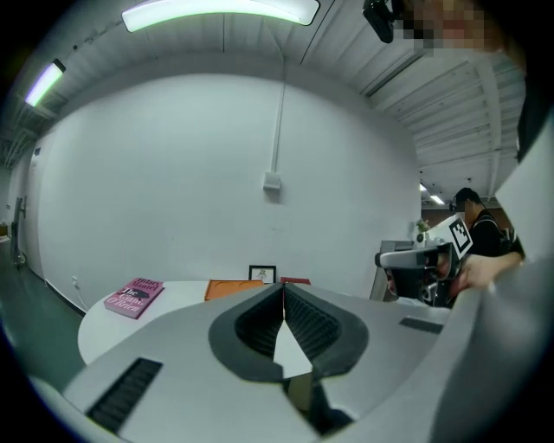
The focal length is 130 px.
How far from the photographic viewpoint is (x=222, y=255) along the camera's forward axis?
2.204 feet

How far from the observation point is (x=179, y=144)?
0.595m

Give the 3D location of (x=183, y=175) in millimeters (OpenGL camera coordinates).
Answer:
(-529, 253, -610)

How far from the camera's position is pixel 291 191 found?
2.494 feet

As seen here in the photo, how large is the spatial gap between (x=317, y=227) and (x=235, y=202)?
20.18 inches

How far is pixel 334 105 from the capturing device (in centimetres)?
84.4

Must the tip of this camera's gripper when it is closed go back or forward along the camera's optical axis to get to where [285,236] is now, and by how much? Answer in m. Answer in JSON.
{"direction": "forward", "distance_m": 0.646}

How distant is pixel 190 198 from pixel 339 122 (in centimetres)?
120.6

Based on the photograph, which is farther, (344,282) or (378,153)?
(378,153)

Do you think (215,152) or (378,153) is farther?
(378,153)

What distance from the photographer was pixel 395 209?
3.376 feet

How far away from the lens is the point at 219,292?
0.458 meters

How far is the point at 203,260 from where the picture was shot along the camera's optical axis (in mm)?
646

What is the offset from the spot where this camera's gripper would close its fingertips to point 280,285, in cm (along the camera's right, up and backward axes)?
(-0.7, -0.3, 0.4)

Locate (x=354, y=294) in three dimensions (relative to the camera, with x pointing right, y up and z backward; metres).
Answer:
(0.630, -0.615, -0.911)

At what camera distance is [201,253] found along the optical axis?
0.643 metres

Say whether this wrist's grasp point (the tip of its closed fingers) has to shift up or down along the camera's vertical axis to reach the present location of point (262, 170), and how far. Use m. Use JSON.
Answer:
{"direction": "up", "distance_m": 0.344}

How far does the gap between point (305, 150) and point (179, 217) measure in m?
0.848

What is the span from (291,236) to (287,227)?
2.40 inches

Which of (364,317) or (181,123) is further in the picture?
(181,123)

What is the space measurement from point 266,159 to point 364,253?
1003mm

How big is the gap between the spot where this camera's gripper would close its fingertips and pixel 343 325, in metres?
0.067

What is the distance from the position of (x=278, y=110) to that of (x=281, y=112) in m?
0.026

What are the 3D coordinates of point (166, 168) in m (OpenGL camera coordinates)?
(-0.638, 0.300, -0.583)

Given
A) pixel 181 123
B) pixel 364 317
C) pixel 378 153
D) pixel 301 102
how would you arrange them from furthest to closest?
pixel 378 153 > pixel 301 102 > pixel 181 123 > pixel 364 317

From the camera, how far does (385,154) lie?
0.998 metres

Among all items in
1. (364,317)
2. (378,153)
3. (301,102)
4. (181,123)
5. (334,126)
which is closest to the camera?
(364,317)
